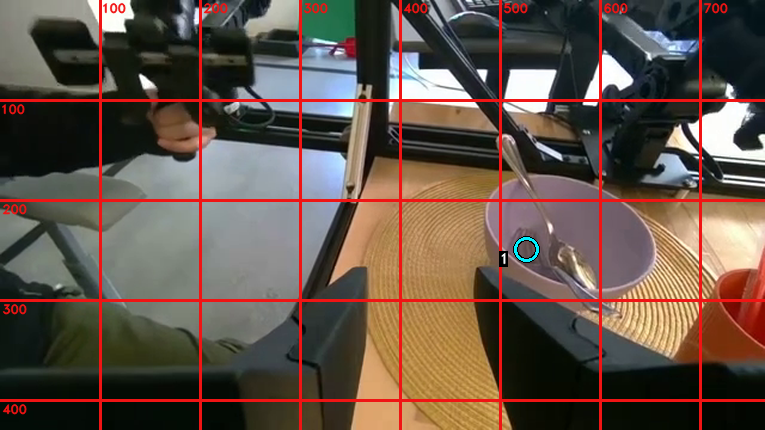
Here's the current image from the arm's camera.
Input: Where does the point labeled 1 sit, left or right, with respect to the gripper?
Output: right
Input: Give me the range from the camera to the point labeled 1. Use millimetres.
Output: 415
